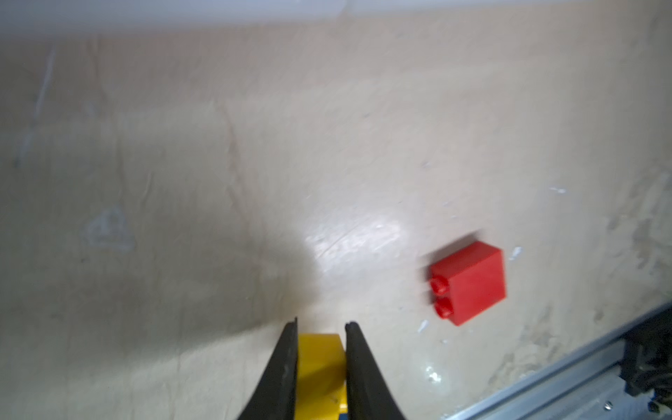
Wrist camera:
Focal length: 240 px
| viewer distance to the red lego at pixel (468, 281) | 13.1 centimetres |
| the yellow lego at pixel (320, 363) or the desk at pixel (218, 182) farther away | the desk |
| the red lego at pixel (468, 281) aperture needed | 4.5 centimetres |
